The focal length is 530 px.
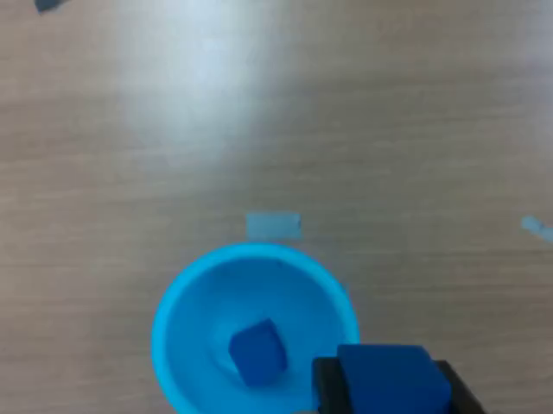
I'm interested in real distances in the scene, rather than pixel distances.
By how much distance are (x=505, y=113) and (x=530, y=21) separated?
0.056 metres

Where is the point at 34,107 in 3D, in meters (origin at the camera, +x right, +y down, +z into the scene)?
(-0.147, -0.062, 0.325)

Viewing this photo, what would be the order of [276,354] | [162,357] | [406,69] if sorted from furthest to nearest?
[406,69] → [276,354] → [162,357]

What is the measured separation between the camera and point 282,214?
0.325 metres

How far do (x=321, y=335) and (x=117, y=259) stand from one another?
13.4 cm

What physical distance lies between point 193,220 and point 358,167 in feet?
0.348

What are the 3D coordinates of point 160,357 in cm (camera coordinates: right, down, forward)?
(-5.5, 7.1, 25.3)

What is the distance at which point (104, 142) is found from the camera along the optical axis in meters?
0.325

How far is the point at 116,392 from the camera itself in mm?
332

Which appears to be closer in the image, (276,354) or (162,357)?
(162,357)

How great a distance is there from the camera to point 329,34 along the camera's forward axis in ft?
1.047

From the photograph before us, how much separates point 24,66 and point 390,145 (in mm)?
227

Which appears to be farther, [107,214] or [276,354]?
[107,214]

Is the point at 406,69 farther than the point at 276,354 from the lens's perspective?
Yes

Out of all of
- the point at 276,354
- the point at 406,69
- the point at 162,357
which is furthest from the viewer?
the point at 406,69

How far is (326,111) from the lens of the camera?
1.054 feet

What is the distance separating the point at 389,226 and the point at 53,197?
20.7 cm

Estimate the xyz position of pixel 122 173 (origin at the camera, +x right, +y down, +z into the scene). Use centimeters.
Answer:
(-9.4, -2.2, 32.6)

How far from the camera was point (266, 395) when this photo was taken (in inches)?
11.58

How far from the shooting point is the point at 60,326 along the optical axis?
1.086 feet

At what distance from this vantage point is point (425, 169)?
32.2 cm

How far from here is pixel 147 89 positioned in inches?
12.72
